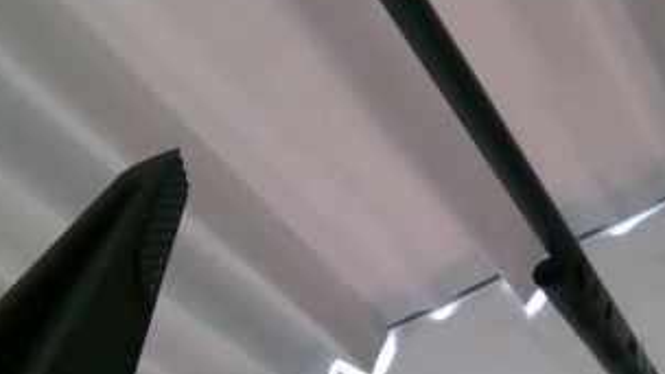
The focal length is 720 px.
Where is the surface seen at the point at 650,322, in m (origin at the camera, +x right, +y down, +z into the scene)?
(0.566, 0.242, 1.210)

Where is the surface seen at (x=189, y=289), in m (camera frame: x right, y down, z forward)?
(-0.268, 0.197, 1.383)

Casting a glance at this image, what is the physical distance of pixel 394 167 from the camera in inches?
49.61

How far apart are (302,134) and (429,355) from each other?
1.866 feet

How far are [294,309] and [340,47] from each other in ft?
1.905

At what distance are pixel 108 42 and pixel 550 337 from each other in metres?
0.937

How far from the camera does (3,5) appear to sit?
3.511 feet

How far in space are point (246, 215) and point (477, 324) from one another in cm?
53.1

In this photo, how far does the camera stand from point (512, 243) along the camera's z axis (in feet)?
4.498

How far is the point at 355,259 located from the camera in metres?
1.448

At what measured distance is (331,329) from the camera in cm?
149.5

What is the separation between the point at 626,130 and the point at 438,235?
16.13 inches

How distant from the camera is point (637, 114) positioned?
48.07 inches

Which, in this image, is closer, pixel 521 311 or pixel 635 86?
pixel 635 86

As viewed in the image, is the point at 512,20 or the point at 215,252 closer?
the point at 512,20

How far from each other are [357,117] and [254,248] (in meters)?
0.350

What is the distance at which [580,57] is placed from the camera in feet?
3.788

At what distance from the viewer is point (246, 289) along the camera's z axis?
1.431 meters

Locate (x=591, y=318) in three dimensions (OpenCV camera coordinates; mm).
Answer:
(169, 85, 446)

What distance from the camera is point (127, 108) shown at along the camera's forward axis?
1.189m

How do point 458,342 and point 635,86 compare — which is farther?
point 458,342
